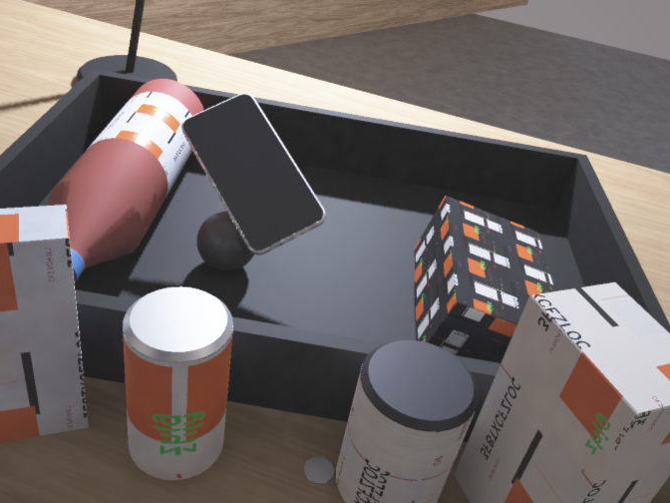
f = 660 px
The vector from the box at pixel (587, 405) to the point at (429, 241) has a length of thirty centimetres.
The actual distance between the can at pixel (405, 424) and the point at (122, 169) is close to thirty-six centimetres.
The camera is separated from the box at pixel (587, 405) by thirty-five centimetres.
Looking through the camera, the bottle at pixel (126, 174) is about fifty-nine centimetres away.
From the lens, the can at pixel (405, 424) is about thirty-eight centimetres away.
